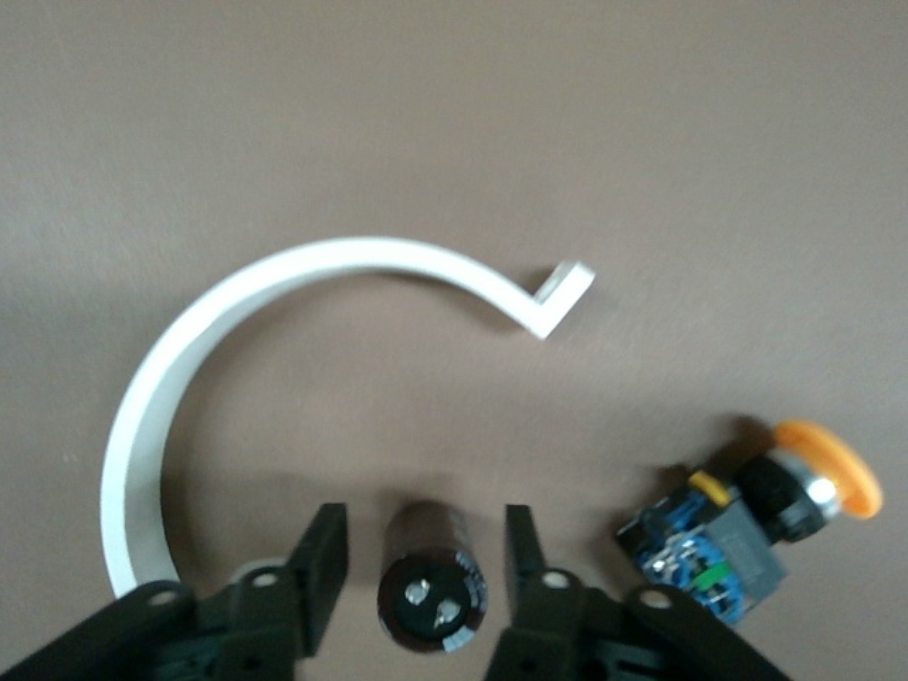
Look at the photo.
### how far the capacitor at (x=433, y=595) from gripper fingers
0.9 in

